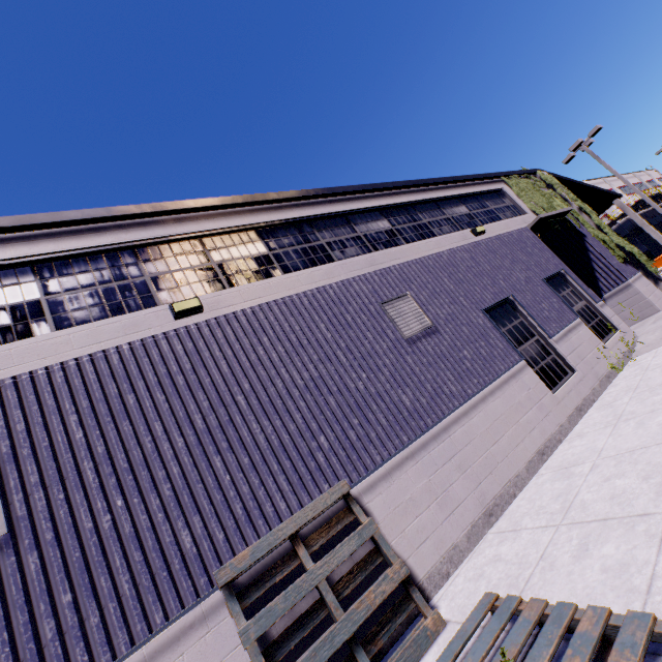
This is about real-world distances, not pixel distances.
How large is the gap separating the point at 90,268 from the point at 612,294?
16.9m

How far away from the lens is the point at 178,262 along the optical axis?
6.22m

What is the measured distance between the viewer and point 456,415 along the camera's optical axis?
6.35 meters

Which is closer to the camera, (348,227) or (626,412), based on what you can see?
(626,412)

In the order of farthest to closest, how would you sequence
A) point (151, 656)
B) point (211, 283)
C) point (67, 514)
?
point (211, 283)
point (67, 514)
point (151, 656)

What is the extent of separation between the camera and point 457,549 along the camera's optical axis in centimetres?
501

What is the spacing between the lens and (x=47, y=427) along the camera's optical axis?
13.4 feet

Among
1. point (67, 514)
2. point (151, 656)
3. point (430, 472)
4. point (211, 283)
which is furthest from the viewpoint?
point (211, 283)

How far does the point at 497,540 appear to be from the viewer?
492cm

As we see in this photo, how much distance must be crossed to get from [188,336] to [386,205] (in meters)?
6.85

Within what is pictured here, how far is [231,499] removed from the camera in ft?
14.3

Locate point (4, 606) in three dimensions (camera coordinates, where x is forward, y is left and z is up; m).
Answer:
(3.23, 3.18, -2.69)

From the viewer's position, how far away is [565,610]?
108 inches

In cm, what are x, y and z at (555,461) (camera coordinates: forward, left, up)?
(621, -422, -246)

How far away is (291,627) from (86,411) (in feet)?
11.8

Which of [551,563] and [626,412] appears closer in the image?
[551,563]

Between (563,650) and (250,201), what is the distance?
26.7ft

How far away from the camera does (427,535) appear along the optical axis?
16.3 ft

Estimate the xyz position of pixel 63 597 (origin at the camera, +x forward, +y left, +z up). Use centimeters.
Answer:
(339, 274, -273)

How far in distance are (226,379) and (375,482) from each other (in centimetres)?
283

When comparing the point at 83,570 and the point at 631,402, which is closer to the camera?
the point at 83,570

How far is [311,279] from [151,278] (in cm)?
298

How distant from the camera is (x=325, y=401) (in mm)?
5559
